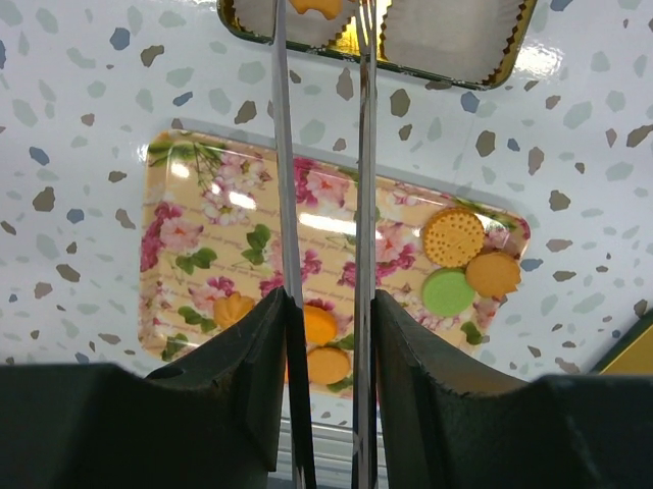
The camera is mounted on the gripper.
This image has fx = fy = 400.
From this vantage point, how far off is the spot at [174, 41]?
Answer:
271 millimeters.
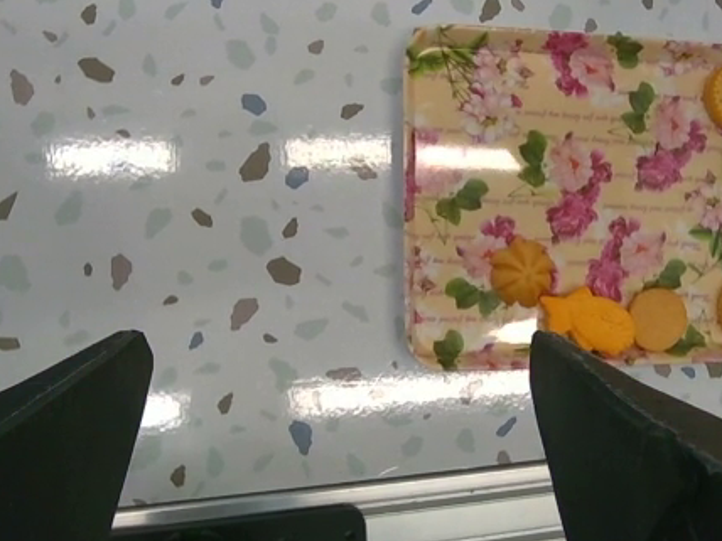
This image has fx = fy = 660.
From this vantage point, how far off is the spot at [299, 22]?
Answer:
397 millimeters.
